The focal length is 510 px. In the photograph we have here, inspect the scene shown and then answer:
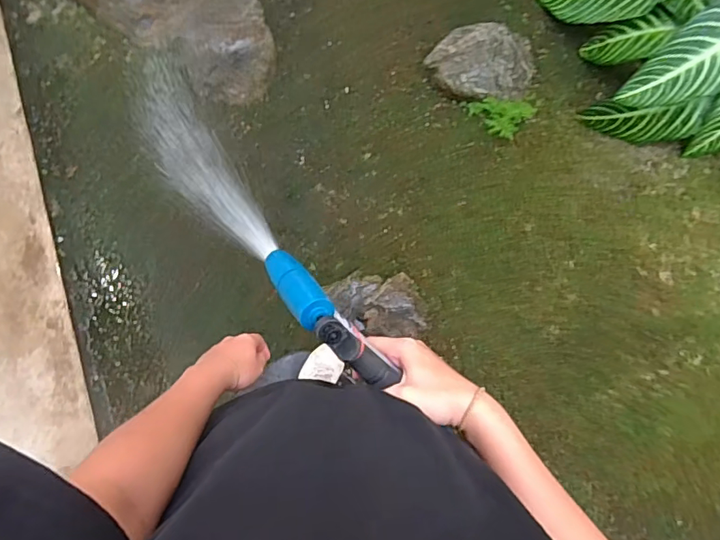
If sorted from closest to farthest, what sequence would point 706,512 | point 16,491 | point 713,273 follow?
point 16,491
point 713,273
point 706,512

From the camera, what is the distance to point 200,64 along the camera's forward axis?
119.8 centimetres

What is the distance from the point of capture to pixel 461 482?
1.024 ft

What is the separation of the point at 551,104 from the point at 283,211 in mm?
667

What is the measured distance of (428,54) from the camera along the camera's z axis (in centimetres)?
124.3

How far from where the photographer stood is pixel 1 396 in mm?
1133

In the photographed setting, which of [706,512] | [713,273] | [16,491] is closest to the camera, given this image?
[16,491]

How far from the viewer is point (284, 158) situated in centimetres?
125.7

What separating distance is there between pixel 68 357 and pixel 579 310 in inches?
46.14

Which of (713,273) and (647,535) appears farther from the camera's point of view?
(647,535)

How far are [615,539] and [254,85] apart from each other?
4.488 ft

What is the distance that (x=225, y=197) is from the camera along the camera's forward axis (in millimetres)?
606

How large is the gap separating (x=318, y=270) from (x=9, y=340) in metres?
0.766

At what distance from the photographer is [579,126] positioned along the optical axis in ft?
3.884

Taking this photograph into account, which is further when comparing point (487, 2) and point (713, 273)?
point (487, 2)

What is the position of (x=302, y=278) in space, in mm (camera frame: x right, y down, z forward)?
(-50, 7, 428)

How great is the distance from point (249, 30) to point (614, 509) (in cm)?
139.2

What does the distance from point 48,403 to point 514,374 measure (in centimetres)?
109.0

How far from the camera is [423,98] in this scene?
4.104ft

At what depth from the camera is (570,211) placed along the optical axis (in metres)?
1.114

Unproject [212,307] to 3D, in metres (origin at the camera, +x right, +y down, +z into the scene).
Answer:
(-0.365, 0.093, 1.219)

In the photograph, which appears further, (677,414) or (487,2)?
(487,2)

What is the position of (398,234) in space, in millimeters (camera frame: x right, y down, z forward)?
(88, -83, 1221)
